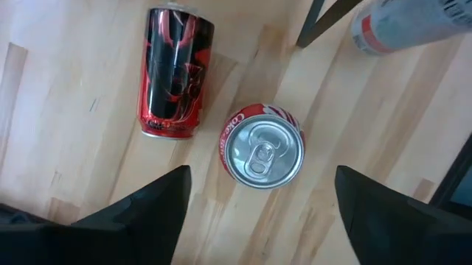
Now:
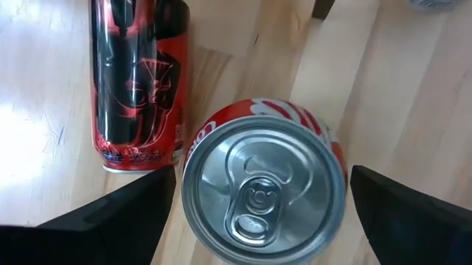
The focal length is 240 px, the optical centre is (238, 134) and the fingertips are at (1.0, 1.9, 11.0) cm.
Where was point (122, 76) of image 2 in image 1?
[169, 72]
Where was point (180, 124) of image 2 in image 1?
[200, 108]
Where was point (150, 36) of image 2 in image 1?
[191, 48]
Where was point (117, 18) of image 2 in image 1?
[172, 34]
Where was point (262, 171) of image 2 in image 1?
[266, 141]
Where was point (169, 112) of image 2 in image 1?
[196, 100]
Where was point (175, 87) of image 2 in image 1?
[202, 83]
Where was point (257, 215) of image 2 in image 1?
[260, 163]
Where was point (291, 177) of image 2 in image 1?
[279, 145]
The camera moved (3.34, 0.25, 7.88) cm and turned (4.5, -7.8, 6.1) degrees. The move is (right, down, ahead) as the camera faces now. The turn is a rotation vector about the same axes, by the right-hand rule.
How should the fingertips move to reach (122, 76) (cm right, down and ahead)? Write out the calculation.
Match in image 1: (169, 72)
Lens distortion: small
Corrected for the turn = (169, 72) rotated by (-4.5, 7.8, -6.1) degrees = (199, 99)
Shift in x = 199 - 122 = 77 px
Pixels from centre = 199 - 238 = -39 px
Depth = (focal length * move right - pixels from centre * move ahead) / shift = (240 * 3.34 - (-39) * 7.88) / 77 = (801.6 - (-307.32)) / 77 = 1108.92 / 77 = 14.4 cm
Right of the camera = (x - centre x) * depth / focal length = (122 - 238) * 14.4 / 240 = -7.0 cm
Down from the camera = (y - centre y) * depth / focal length = (76 - 134) * 14.4 / 240 = -3.5 cm
From the fingertips = (right, down, depth) - fingertips = (-7.0, -3.5, 14.4) - (1.0, 1.9, 11.0) = (-8.0, -5.4, 3.4) cm
Between the fingers? no
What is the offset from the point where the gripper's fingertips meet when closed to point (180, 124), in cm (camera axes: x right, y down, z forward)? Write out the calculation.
Match in image 1: (200, 108)
Lens distortion: small
Corrected for the turn = (200, 108) rotated by (-4.5, 7.8, -6.1) degrees = (232, 130)
Shift in x = 232 - 180 = 52 px
Pixels from centre = 232 - 238 = -6 px
Depth = (focal length * move right - pixels from centre * move ahead) / shift = (240 * 3.34 - (-6) * 7.88) / 52 = (801.6 - (-47.28)) / 52 = 848.88 / 52 = 16.3 cm
Right of the camera = (x - centre x) * depth / focal length = (180 - 238) * 16.3 / 240 = -3.9 cm
Down from the camera = (y - centre y) * depth / focal length = (124 - 134) * 16.3 / 240 = -0.7 cm
From the fingertips = (right, down, depth) - fingertips = (-3.9, -0.7, 16.3) - (1.0, 1.9, 11.0) = (-4.9, -2.6, 5.3) cm
Between the fingers? no
